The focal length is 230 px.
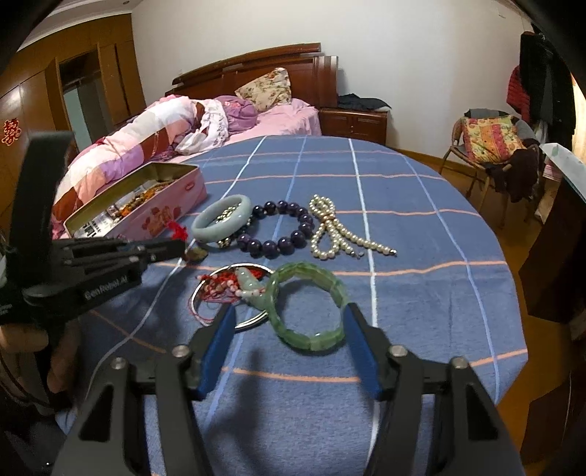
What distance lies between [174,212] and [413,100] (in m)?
2.080

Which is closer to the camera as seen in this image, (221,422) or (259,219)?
(221,422)

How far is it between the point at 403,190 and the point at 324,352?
0.754ft

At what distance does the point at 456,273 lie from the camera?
14.9cm

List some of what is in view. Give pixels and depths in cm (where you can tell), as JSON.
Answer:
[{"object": "chair", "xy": [456, 131], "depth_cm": 94.6}, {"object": "red knot", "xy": [178, 230], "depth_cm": 19.6}, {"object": "green bracelet", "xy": [311, 339]}, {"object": "bed", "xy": [256, 117]}]

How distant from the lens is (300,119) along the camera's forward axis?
1.295 metres

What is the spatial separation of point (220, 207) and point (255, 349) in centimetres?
17.5

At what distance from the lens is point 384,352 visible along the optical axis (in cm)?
7.4

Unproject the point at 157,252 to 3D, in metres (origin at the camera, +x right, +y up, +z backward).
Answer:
(-0.104, -0.001, -0.161)

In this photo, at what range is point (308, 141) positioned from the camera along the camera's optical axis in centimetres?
41.3

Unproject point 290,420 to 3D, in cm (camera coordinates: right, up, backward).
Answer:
(0.3, -9.3, -9.7)

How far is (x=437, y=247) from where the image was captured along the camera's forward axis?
0.178m

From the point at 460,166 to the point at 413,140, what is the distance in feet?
1.750

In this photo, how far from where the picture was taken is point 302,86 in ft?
4.854

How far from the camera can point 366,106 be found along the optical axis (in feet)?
4.571

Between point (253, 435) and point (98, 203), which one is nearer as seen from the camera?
point (253, 435)

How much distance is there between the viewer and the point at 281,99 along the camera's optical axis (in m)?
1.439

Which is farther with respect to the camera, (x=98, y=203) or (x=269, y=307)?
(x=98, y=203)
